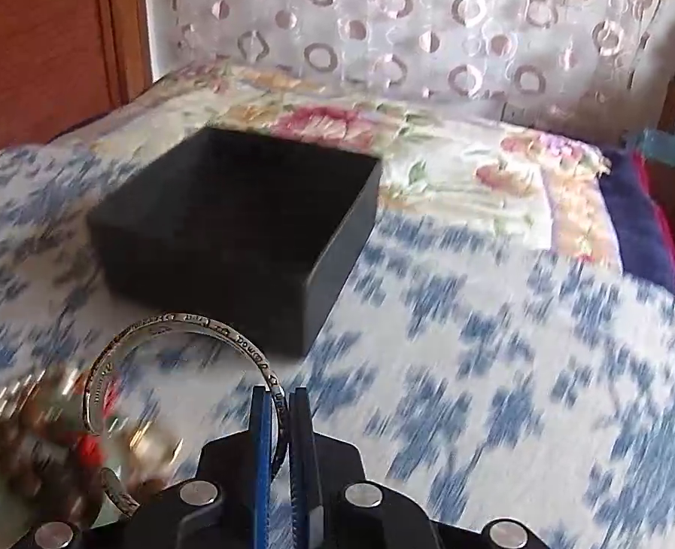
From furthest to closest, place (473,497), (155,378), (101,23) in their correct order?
(101,23) > (155,378) > (473,497)

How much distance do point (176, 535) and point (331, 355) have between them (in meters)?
0.171

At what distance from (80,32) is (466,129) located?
3.628 feet

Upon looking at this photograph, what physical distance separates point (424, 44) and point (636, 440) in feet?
6.462

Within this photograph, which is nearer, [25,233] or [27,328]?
[27,328]

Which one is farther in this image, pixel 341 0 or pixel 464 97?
pixel 464 97

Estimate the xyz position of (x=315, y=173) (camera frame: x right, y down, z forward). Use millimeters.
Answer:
(-14, -66, 298)

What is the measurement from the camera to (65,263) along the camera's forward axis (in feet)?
0.890

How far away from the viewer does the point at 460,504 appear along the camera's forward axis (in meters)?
0.176

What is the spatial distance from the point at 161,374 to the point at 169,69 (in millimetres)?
2367

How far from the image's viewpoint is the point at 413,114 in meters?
1.255

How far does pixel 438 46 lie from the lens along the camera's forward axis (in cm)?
181.9

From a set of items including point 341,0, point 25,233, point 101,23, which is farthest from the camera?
point 341,0

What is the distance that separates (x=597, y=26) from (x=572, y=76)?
265 mm

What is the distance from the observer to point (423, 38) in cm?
181.1

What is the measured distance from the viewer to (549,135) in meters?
1.249

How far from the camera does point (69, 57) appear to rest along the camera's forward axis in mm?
1008

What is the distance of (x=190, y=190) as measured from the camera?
303 millimetres

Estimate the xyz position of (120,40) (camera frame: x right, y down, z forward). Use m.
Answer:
(-0.642, -0.731, 1.182)

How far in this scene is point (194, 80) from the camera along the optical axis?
1278 millimetres

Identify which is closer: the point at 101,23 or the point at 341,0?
the point at 101,23

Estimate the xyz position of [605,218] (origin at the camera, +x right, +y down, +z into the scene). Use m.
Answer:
(0.630, -0.133, 0.950)

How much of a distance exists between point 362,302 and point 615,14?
2.009 m
